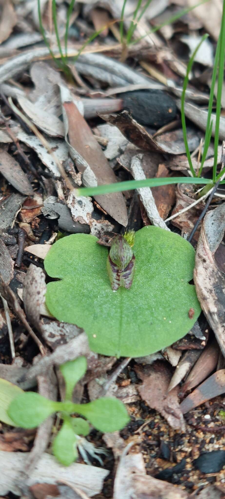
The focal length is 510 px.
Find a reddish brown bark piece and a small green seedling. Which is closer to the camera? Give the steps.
Reddish brown bark piece: at (94, 161), depth ≈ 11.5 cm
Small green seedling: at (71, 424), depth ≈ 8.5 cm
Compare the depths: 8.5 < 11.5
Closer to the camera: small green seedling
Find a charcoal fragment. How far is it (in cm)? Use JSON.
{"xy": [149, 107], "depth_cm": 12.3}
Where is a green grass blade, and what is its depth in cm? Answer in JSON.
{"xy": [183, 101], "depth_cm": 11.5}
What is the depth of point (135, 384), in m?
0.09
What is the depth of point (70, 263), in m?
0.10
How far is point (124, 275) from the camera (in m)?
0.10
